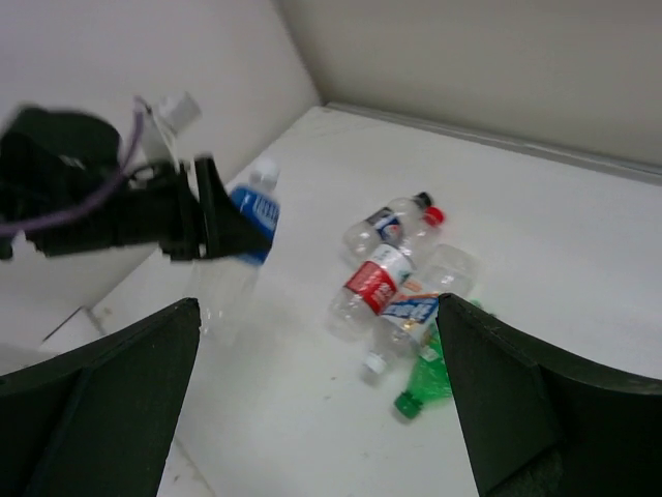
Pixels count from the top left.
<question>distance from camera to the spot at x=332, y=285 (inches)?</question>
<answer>25.7</answer>
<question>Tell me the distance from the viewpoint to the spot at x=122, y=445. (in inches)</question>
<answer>3.7</answer>
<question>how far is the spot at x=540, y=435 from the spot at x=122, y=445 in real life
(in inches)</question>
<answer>3.5</answer>
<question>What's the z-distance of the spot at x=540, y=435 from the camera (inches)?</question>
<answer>3.0</answer>
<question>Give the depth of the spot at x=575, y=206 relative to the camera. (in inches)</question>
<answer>23.2</answer>
